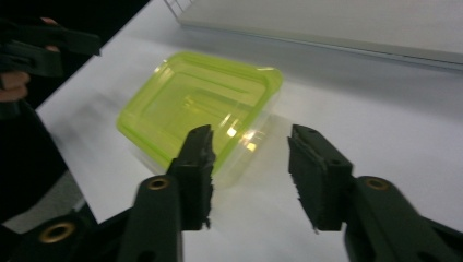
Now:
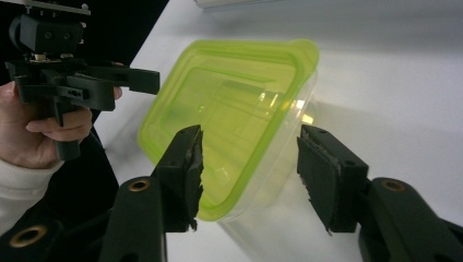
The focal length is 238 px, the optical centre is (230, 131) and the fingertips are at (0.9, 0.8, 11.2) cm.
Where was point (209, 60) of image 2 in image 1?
[192, 69]
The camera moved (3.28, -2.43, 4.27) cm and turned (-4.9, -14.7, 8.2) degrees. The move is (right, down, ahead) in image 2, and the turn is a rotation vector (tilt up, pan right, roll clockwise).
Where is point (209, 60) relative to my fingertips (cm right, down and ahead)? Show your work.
Same point in image 1: (192, 69)
Lens distortion: small
Without the rotation = (192, 69) rotated by (4.9, 14.7, -8.2) degrees = (243, 49)
Shift in x = 243 - 209 = 34 px
Pixels from centre = 243 - 230 = 13 px
Depth = (focal length · move right - pixels from centre · move ahead) / shift = (238 · 3.28 - 13 · 4.27) / 34 = (780.64 - 55.51) / 34 = 725.13 / 34 = 21.3 cm
Right of the camera = (x - centre x) · depth / focal length = (209 - 230) · 21.3 / 238 = -1.9 cm
Down from the camera = (y - centre y) · depth / focal length = (60 - 131) · 21.3 / 238 = -6.4 cm
From the fingertips = (right, down, depth) - fingertips = (-1.9, -6.4, 21.3) - (0.9, 0.8, 11.2) = (-2.8, -7.2, 10.1) cm
Would the fingertips close on that exact spot? no
